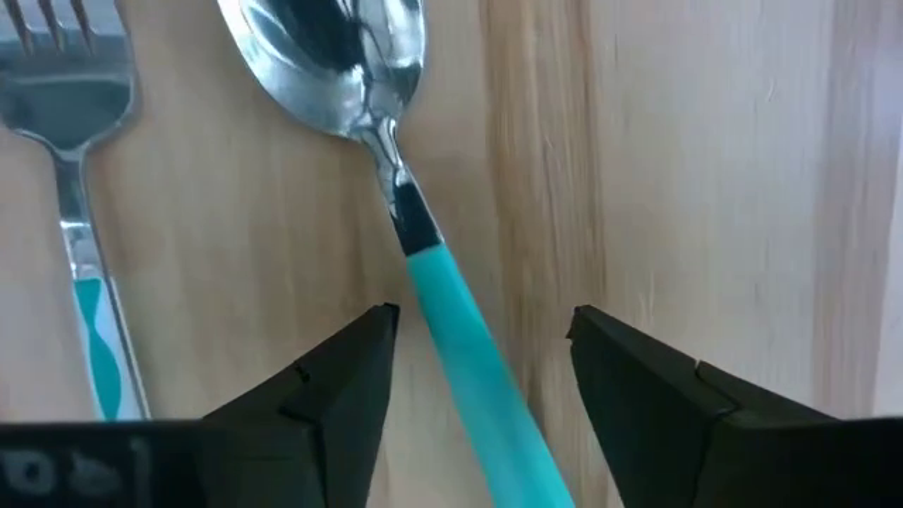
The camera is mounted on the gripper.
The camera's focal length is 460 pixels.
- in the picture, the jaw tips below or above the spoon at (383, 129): below
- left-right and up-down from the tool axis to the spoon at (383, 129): 2.5 centimetres left and 4.6 centimetres up
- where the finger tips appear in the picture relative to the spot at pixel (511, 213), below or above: below
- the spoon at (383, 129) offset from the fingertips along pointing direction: 1.1 centimetres
